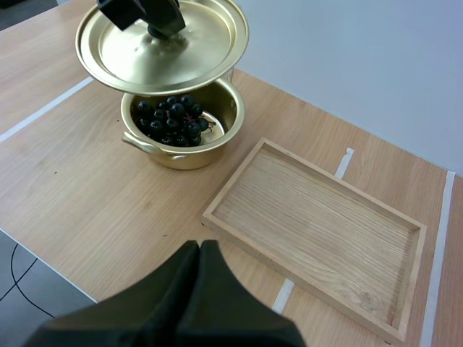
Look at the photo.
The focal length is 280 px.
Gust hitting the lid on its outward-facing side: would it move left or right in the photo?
right
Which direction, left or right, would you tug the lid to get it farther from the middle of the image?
left
